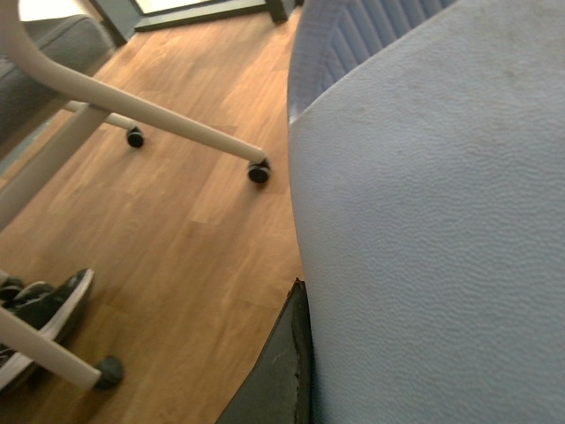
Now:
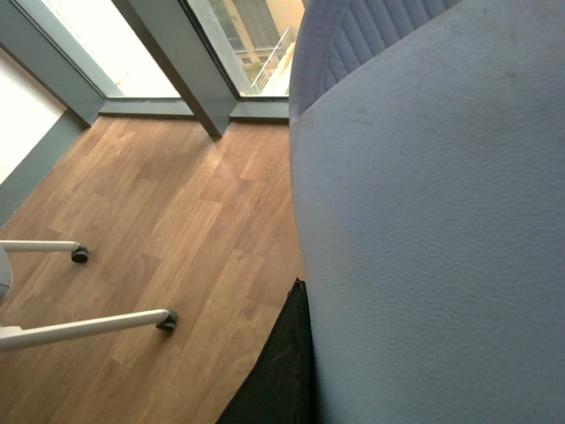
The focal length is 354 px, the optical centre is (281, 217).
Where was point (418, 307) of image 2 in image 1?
moved
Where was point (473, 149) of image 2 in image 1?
moved
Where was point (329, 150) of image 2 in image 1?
moved
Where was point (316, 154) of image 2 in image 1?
moved
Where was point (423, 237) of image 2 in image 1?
moved
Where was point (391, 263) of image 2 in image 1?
moved
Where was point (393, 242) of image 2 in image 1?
moved
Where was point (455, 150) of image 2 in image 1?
moved
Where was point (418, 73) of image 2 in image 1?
moved
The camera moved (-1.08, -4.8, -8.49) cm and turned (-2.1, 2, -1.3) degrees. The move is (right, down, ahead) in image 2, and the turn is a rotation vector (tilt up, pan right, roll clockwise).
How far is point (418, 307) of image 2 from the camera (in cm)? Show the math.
In image 1: it moved, so can't triangulate
Estimated depth ≈ 6.1 cm
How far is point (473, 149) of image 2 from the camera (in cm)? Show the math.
In image 1: it moved, so can't triangulate
Estimated depth ≈ 6.0 cm
